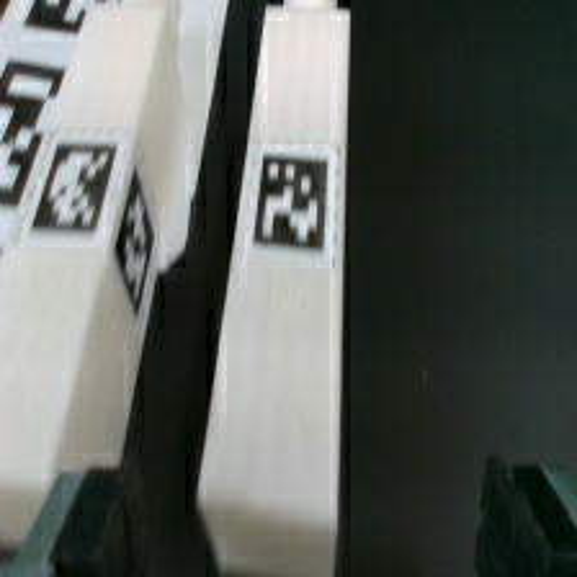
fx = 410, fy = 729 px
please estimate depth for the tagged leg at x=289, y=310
10.5 centimeters
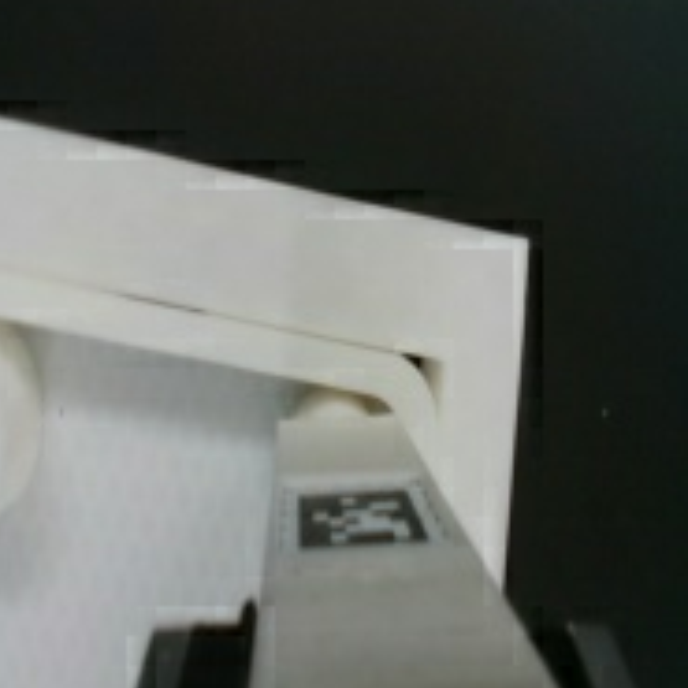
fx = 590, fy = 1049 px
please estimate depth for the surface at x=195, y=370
17.6 centimeters
